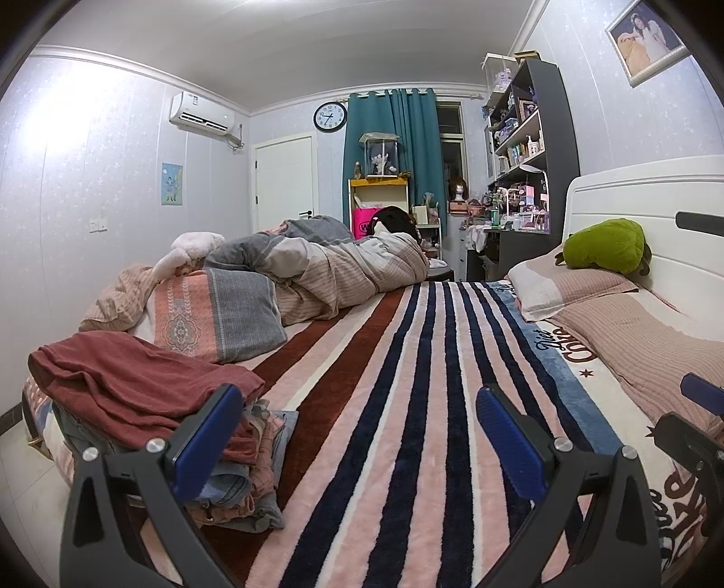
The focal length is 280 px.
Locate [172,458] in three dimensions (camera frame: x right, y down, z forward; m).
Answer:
(-0.057, 0.047, 0.061)

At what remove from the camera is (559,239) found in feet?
4.23

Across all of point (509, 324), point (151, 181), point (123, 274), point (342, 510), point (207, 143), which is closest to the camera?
point (342, 510)

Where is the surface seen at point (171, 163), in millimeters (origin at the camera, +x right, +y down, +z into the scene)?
(-1773, -1342, 1925)

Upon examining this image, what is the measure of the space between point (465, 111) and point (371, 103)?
42.93 inches

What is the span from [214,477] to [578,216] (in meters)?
1.69

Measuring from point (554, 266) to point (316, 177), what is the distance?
2.82 meters

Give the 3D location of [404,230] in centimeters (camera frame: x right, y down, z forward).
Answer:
(35.2, -58.1, 209.2)

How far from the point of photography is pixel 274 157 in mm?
3055

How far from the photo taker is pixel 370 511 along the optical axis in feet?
0.79

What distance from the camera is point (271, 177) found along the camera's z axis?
3141 millimetres

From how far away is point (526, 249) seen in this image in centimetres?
135.4

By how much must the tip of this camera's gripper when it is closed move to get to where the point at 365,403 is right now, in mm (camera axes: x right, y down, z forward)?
(11, 132, 323)

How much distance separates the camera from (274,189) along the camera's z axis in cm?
318.5

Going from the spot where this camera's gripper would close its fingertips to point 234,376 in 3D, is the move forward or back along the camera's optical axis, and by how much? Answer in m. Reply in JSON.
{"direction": "forward", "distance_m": 0.149}

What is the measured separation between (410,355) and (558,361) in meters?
0.36

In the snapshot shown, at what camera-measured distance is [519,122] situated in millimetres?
1461

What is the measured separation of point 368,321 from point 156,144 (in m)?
2.52

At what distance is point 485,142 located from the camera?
8.180 feet

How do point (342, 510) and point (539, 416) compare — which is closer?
point (342, 510)

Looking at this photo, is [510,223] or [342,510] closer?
[342,510]

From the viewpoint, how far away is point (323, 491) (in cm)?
26.9

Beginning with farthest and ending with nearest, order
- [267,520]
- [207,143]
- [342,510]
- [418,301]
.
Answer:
[207,143]
[418,301]
[342,510]
[267,520]

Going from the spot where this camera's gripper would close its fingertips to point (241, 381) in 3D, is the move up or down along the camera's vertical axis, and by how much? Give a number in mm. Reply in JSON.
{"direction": "down", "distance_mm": 47}

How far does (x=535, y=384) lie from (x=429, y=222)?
8.246 ft

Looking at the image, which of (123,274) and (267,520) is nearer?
(267,520)

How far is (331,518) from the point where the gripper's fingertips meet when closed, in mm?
219
